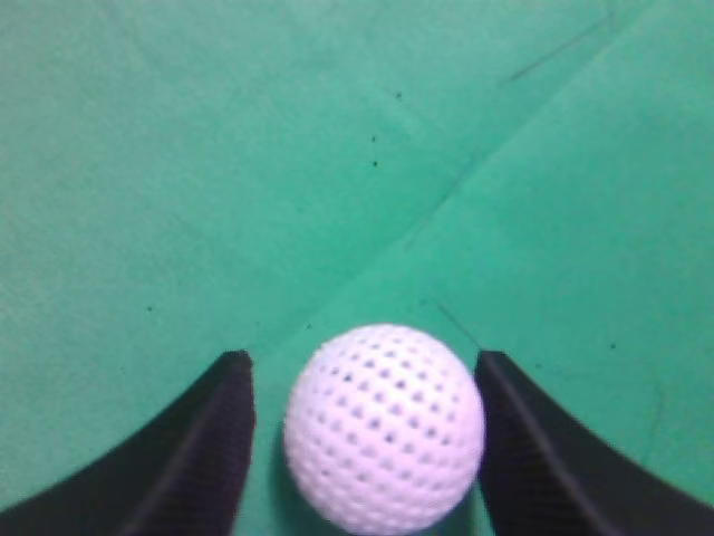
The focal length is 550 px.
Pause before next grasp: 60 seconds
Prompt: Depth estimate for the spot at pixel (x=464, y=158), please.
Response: 5.3 inches

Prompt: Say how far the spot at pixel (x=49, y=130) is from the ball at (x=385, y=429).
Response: 3.9 inches

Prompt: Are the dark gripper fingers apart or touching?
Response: The gripper fingers are apart.

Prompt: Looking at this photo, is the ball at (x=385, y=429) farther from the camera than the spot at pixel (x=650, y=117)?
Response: nope

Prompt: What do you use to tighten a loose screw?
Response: A screwdriver

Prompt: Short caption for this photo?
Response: Pale ball on a green surface

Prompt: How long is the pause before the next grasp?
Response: 60 seconds

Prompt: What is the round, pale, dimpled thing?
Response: It is a ball that looks like a golf ball.

